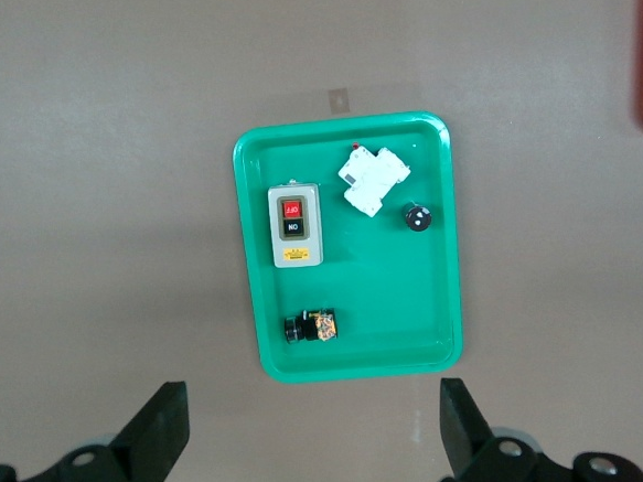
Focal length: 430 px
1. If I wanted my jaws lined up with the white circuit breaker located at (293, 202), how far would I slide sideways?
Left 4.8 centimetres.
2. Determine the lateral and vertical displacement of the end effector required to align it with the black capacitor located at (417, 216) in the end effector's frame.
Right 9.7 centimetres / up 4.4 centimetres.
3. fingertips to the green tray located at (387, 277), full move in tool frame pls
Right 6.8 centimetres / down 4.0 centimetres / forward 39.9 centimetres.
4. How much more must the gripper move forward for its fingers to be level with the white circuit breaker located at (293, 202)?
34.5 centimetres.
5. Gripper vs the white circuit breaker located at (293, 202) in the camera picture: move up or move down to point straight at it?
Up.
